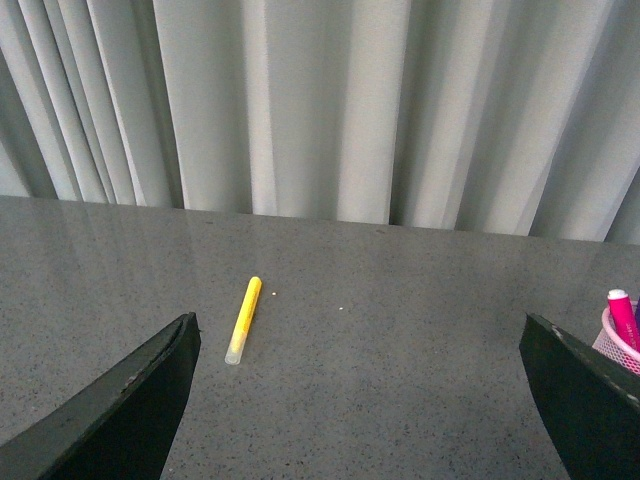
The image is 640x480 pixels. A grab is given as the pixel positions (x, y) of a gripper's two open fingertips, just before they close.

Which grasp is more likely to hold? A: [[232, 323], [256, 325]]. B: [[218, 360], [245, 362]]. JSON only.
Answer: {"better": "A", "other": "misses"}

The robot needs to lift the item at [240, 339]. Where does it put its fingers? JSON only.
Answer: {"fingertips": [[232, 314], [262, 316]]}

